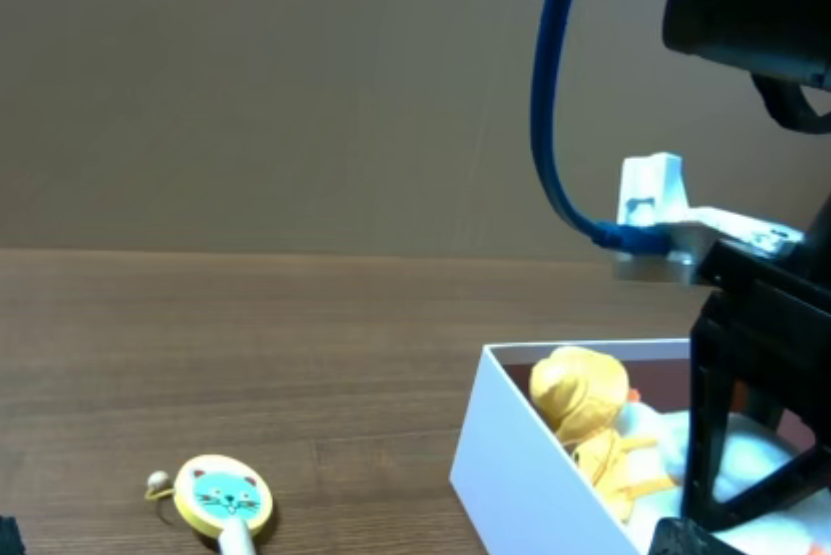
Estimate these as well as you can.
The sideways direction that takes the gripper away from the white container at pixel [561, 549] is left.
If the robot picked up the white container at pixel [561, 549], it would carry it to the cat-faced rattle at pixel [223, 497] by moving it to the left in the frame.
